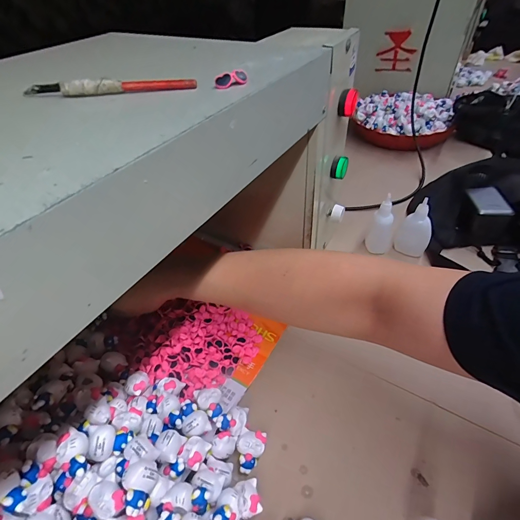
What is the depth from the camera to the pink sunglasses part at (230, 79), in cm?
22.4
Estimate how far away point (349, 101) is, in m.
0.35
